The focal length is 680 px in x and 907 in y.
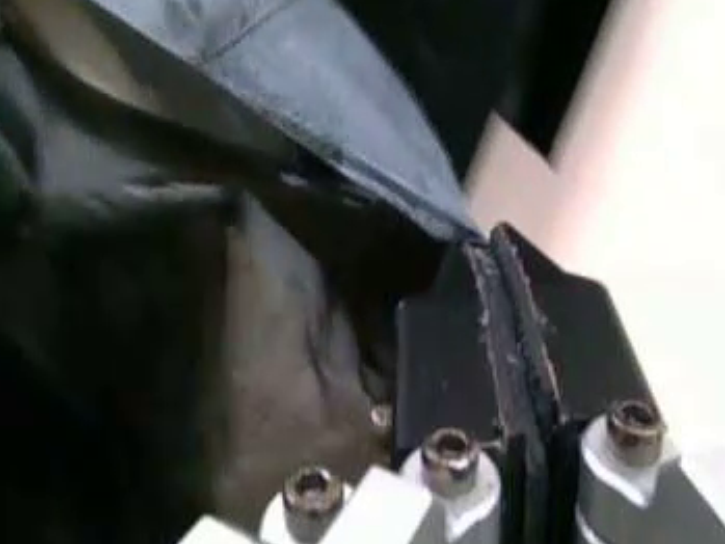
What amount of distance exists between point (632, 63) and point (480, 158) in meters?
0.086

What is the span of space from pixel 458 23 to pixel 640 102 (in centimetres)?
10.2

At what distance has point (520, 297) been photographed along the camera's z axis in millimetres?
114

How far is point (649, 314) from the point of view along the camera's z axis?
0.355 metres

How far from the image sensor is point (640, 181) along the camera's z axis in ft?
1.134

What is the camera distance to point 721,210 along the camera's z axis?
0.332 m

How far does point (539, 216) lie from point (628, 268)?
0.053 meters

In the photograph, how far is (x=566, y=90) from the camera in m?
0.333

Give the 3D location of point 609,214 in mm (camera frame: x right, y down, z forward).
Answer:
(133, -23, 354)

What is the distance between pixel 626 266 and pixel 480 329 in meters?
0.274

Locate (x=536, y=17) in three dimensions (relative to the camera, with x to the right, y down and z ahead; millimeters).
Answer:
(80, -87, 302)

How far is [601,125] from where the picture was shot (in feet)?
1.136

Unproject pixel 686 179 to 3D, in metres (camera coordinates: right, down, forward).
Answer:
(0.167, -0.036, 0.336)

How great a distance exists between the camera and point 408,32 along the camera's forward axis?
0.340m

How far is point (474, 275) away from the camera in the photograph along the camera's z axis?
127 mm

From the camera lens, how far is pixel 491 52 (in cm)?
31.0

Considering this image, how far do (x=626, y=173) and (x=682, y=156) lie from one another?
0.028m
